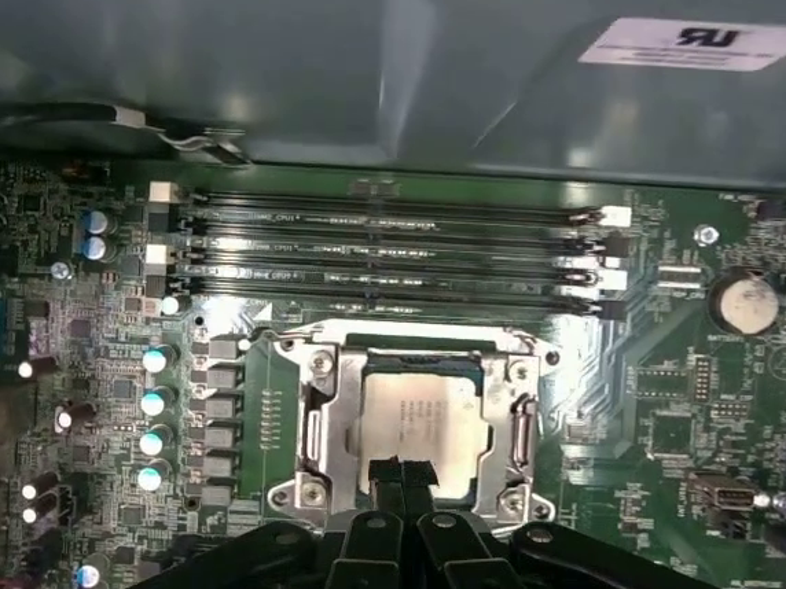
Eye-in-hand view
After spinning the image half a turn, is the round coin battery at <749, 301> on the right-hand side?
no
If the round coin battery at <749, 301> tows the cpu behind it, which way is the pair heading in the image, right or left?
right
